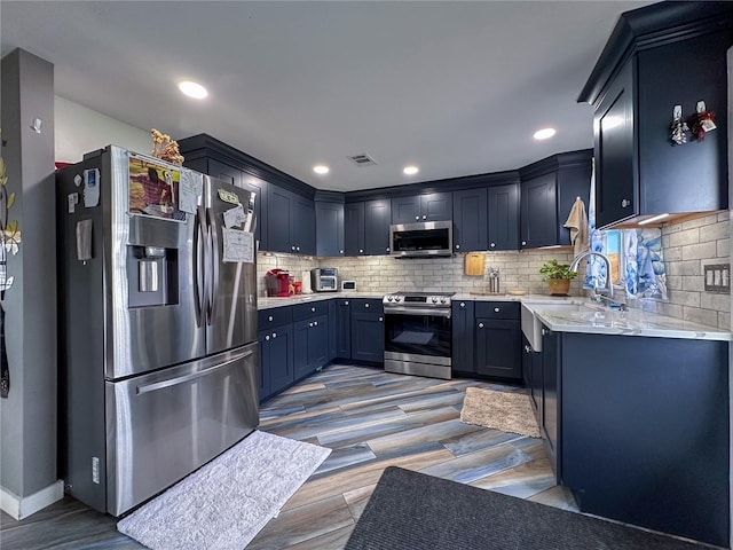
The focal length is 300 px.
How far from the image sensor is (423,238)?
3877mm

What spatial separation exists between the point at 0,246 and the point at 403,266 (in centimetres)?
369

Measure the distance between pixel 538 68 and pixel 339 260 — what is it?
3.44 m

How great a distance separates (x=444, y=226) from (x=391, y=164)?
3.49ft

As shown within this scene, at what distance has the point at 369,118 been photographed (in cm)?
227

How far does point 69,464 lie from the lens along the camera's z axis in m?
1.62

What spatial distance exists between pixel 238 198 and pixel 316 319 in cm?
182

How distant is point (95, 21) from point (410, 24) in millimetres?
1441

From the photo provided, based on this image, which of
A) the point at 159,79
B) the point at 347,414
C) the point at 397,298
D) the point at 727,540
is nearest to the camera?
the point at 727,540

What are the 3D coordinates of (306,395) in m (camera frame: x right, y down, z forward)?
(-0.60, 1.20, 3.01)

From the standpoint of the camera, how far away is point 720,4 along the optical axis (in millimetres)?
1280

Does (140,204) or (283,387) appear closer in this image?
(140,204)

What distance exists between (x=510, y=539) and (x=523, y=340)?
197 cm

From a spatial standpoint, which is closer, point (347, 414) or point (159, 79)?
point (159, 79)

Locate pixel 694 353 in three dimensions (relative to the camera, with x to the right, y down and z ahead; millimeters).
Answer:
(1449, 346, 1335)

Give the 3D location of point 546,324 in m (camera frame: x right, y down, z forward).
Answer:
(1.00, 0.28, 1.68)

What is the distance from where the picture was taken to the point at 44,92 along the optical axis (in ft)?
5.32

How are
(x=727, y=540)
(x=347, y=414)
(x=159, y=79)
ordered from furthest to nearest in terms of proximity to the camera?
(x=347, y=414) > (x=159, y=79) > (x=727, y=540)

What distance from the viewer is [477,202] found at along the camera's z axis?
3.71 meters

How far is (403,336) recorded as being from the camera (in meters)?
3.66

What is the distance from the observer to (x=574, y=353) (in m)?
1.54

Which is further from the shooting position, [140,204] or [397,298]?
[397,298]

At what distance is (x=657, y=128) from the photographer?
141 cm
